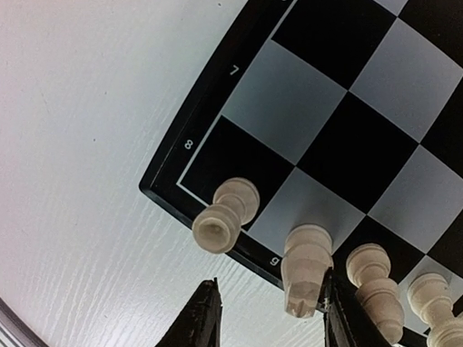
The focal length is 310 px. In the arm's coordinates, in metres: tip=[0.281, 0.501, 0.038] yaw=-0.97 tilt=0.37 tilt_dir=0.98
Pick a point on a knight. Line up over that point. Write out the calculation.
Knight: at (306, 266)
Spot straight below the gripper: (277, 263)
Offset right in the picture ≈ 0.012 m
Offset up in the picture ≈ 0.012 m
Picture right, in the arm's axes = (cos(yaw), sin(yaw)) = (cos(-0.97), sin(-0.97)) = (0.565, -0.825)
Picture up, in the arm's axes = (-sin(yaw), cos(yaw)) = (0.825, 0.565)
Move = offset right × picture right + offset up × picture up = 0.012 × (0.565, -0.825) + 0.012 × (0.825, 0.565) = (0.017, -0.003) m
Goal = tip + move = (0.281, 0.501) + (0.017, -0.003) = (0.298, 0.498) m
Distance to move = √(0.017² + (-0.003)²) = 0.017 m
Already lined up (within 0.02 m)? 0.017 < 0.02, so yes
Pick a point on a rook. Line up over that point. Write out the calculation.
Rook: at (221, 218)
Spot straight below the gripper: (277, 263)
Offset right in the picture ≈ -0.011 m
Offset up in the picture ≈ 0.030 m
Picture right, in the arm's axes = (cos(yaw), sin(yaw)) = (cos(-0.97), sin(-0.97)) = (0.565, -0.825)
Picture up, in the arm's axes = (-sin(yaw), cos(yaw)) = (0.825, 0.565)
Move = offset right × picture right + offset up × picture up = -0.011 × (0.565, -0.825) + 0.030 × (0.825, 0.565) = (0.019, 0.026) m
Goal = tip + move = (0.281, 0.501) + (0.019, 0.026) = (0.300, 0.527) m
Distance to move = √(0.019² + 0.026²) = 0.032 m
Already lined up (within 0.02 m)? 0.032 ≥ 0.02, so no
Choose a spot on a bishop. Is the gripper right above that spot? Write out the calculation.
Bishop: at (374, 280)
Spot straight below the gripper: (277, 263)
Offset right in the picture ≈ 0.033 m
Offset up in the picture ≈ 0.007 m (measured in the arm's xy plane; from this camera angle, the point appears below the landing spot)
Picture right, in the arm's axes = (cos(yaw), sin(yaw)) = (cos(-0.97), sin(-0.97)) = (0.565, -0.825)
Picture up, in the arm's axes = (-sin(yaw), cos(yaw)) = (0.825, 0.565)
Move = offset right × picture right + offset up × picture up = 0.033 × (0.565, -0.825) + 0.007 × (0.825, 0.565) = (0.024, -0.023) m
Goal = tip + move = (0.281, 0.501) + (0.024, -0.023) = (0.305, 0.478) m
Distance to move = √(0.024² + (-0.023)²) = 0.033 m
Lined up (within 0.02 m)? 0.033 ≥ 0.02, so no
